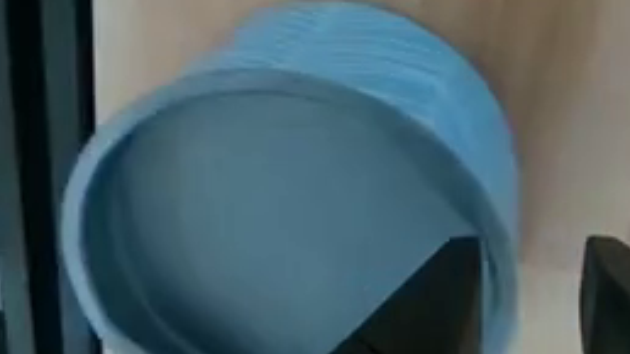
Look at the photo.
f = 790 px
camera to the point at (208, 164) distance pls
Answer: 0.122 meters.
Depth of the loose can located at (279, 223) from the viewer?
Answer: 0.124 meters.
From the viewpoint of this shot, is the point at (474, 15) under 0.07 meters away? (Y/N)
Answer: N.
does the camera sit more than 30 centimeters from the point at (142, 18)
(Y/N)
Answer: N.
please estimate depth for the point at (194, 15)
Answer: 0.138 meters.
